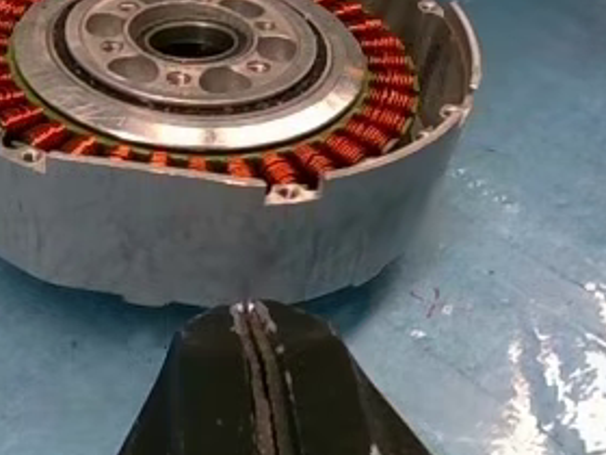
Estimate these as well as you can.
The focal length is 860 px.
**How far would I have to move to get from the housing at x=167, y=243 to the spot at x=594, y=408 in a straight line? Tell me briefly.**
roughly 7.0 cm

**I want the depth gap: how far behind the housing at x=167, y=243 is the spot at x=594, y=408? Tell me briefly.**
Roughly 2.2 cm farther from the camera.

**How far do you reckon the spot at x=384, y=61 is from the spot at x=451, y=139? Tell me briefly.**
Looks like 2.8 cm.

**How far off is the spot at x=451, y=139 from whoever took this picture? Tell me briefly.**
13.1 cm from the camera.

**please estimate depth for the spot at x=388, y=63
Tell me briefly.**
Around 15.2 cm.

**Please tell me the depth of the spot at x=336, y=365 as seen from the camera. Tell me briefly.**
8.1 cm or so.

